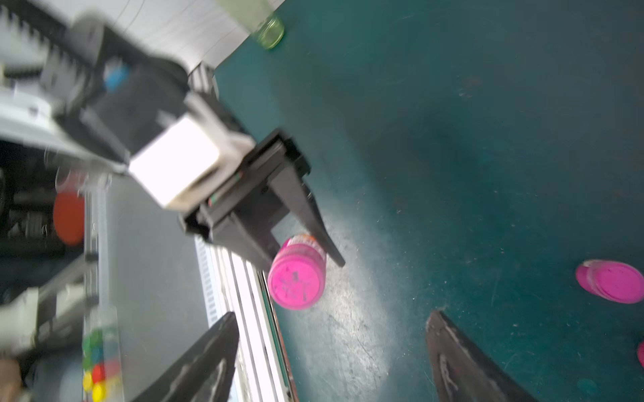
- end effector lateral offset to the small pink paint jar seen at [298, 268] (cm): 1.8 to the left
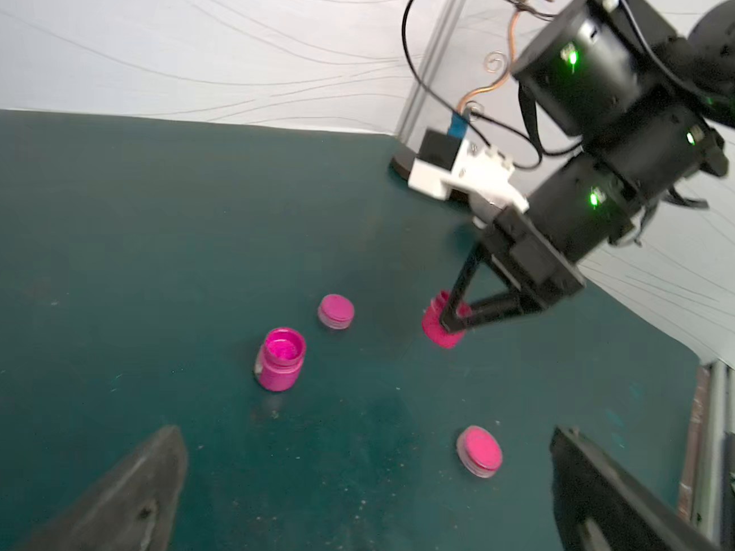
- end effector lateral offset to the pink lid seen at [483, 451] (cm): 8.9 to the right
